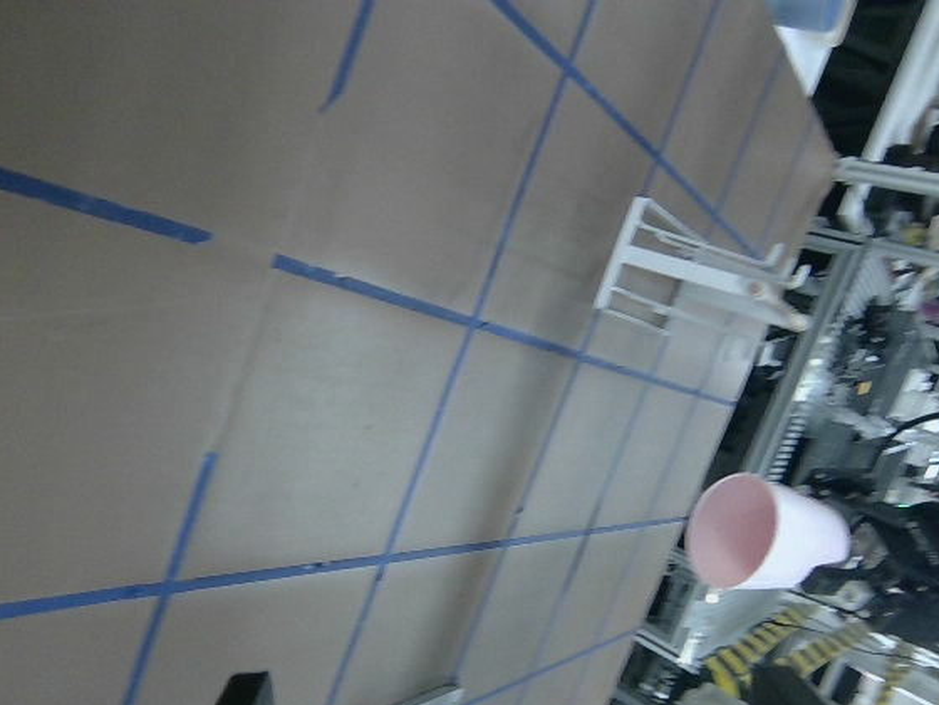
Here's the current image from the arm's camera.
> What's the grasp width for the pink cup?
6.9 cm
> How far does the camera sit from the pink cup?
52.6 cm
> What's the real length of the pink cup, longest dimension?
11.2 cm
